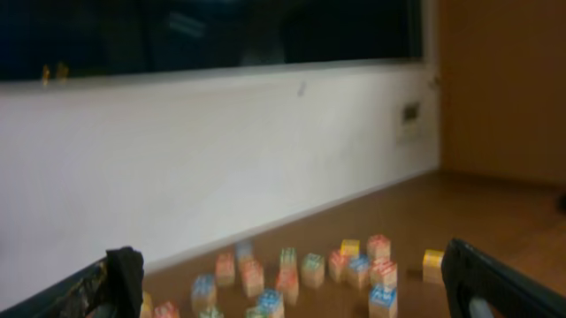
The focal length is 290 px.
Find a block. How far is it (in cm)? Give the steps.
Position in the image: (313, 261)
Opposite edges: (302, 271), (324, 271)
Size in pixels = 324 − 302 = 22 px
Actual size ≈ 3.9 cm
Depth = focal length × actual size ÷ size in pixels = 290 × 3.9 ÷ 22 = 51.4 cm
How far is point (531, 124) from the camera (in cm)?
82.1
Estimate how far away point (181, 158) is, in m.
0.611
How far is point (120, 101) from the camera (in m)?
0.543
